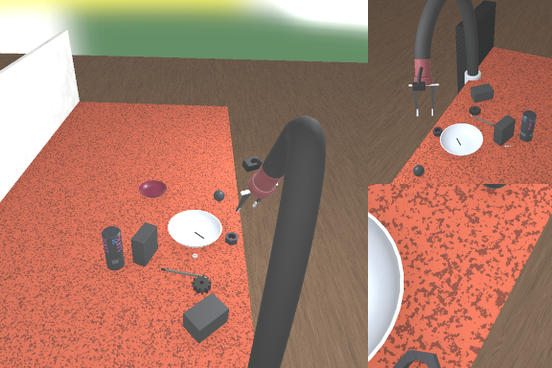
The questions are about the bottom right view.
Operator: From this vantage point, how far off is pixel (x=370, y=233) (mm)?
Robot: 260
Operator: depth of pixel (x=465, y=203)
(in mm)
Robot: 289
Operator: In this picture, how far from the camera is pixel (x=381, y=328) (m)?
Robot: 0.236
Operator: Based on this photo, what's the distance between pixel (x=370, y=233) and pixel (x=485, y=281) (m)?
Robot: 0.119
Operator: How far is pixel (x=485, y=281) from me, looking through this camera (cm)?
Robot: 26.3
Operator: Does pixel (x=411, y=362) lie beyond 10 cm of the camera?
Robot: Yes
